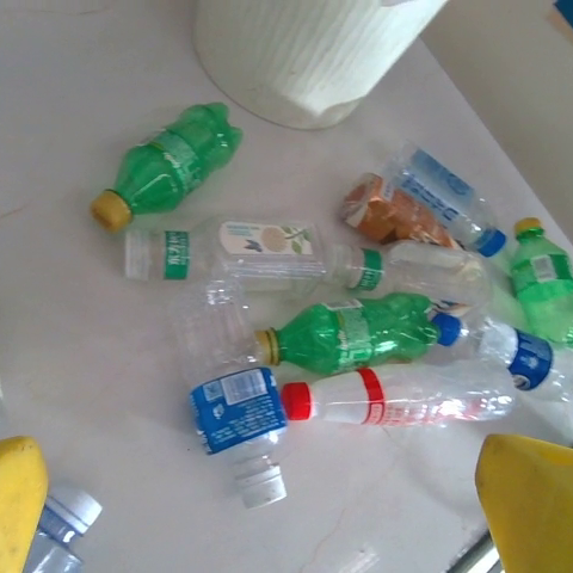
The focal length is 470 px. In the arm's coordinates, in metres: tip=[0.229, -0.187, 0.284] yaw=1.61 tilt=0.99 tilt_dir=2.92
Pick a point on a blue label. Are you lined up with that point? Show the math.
Blue label: pixel (236, 406)
Going straight down, the gripper lands at: (116, 512)
Gap right in the image: about 0.065 m
Gap up in the image: about 0.064 m
Image right, in the arm's axes = (cos(yaw), sin(yaw)) = (cos(1.61), sin(1.61)) = (-0.039, 0.999)
Image up, in the arm's axes = (-sin(yaw), cos(yaw)) = (-0.999, -0.039)
Move = gap right * image right + gap up * image up = 0.065 * (-0.039, 0.999) + 0.064 * (-0.999, -0.039) = (-0.066, 0.062) m
Goal = tip + move = (0.229, -0.187) + (-0.066, 0.062) = (0.163, -0.125) m
Distance to move = sqrt((-0.066)^2 + 0.062^2) = 0.091 m
Lined up (within 0.02 m)? 0.091 >= 0.02, so no
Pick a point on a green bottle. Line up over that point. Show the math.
Green bottle: pixel (171, 164)
Going straight down, the gripper lands at: (116, 512)
Gap right in the image: about 0.005 m
Gap up in the image: about 0.253 m
Image right, in the arm's axes = (cos(yaw), sin(yaw)) = (cos(1.61), sin(1.61)) = (-0.039, 0.999)
Image up, in the arm's axes = (-sin(yaw), cos(yaw)) = (-0.999, -0.039)
Move = gap right * image right + gap up * image up = 0.005 * (-0.039, 0.999) + 0.253 * (-0.999, -0.039) = (-0.253, -0.005) m
Goal = tip + move = (0.229, -0.187) + (-0.253, -0.005) = (-0.024, -0.192) m
Distance to move = sqrt((-0.253)^2 + (-0.005)^2) = 0.253 m
Lined up before moving (within 0.02 m)? 0.253 >= 0.02, so no
